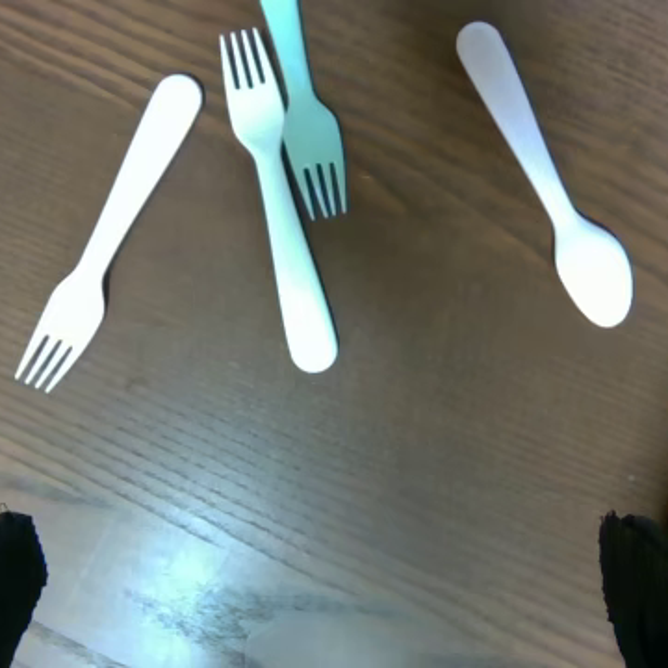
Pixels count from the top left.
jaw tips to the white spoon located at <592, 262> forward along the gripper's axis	20.2 cm.
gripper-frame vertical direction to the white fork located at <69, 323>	Down.
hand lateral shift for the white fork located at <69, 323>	11.5 cm to the left.
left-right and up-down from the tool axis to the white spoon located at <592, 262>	13.3 cm to the right, 2.3 cm down.
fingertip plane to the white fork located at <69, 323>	18.6 cm.
